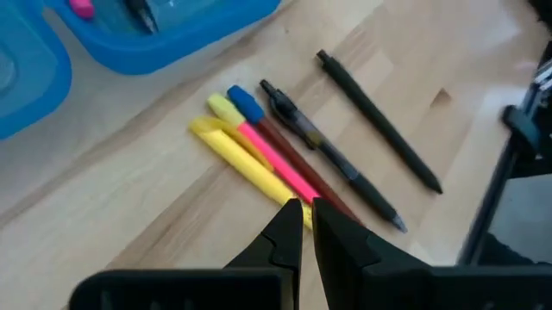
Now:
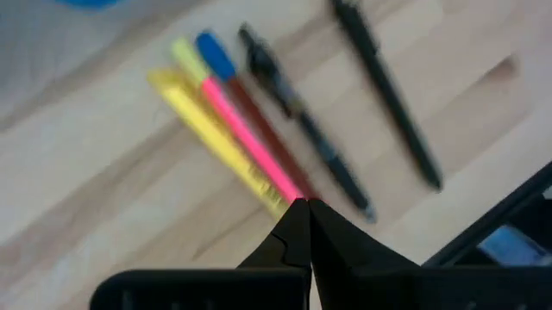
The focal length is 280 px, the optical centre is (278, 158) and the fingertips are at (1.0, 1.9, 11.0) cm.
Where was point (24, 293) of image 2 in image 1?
out of view
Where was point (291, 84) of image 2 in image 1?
[308, 121]
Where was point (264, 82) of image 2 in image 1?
[285, 122]
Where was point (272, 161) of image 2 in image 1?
[307, 186]
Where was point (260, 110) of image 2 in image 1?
[289, 145]
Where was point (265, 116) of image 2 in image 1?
[292, 150]
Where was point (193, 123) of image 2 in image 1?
[236, 160]
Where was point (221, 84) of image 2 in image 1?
[252, 127]
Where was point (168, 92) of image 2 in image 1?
[210, 136]
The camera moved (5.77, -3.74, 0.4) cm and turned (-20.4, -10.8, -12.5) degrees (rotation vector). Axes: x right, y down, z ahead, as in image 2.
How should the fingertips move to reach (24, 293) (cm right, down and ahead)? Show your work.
In image 1: out of view, so can't triangulate
Depth ≈ 15.9 cm
Right of the camera ≈ -14.6 cm
Down from the camera ≈ 7.7 cm
From the fingertips = (right, down, depth) - fingertips = (-14.6, 7.7, 15.9) - (1.0, 1.9, 11.0) = (-15.6, 5.8, 4.9) cm
Between the fingers? no
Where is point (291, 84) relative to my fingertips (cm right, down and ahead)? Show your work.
In image 1: (308, 121)
Lens distortion: small
Corrected for the turn = (308, 121) rotated by (20.4, 10.8, 12.5) degrees = (391, 21)
Disparity in x = 391 - 291 = 100 px
Pixels from centre = 391 - 278 = 113 px
Depth = (focal length × move right - pixels from centre × move ahead) / disparity = (280 × 5.77 - 113 × 0.4) / 100 = (1615.6 - 45.2) / 100 = 1570.4 / 100 = 15.7 cm
Right of the camera = (x - centre x) × depth / focal length = (291 - 278) × 15.7 / 280 = 0.7 cm
Down from the camera = (y - centre y) × depth / focal length = (84 - 158) × 15.7 / 280 = -4.1 cm
From the fingertips = (right, down, depth) - fingertips = (0.7, -4.1, 15.7) - (1.0, 1.9, 11.0) = (-0.3, -6.0, 4.7) cm
Between the fingers? no
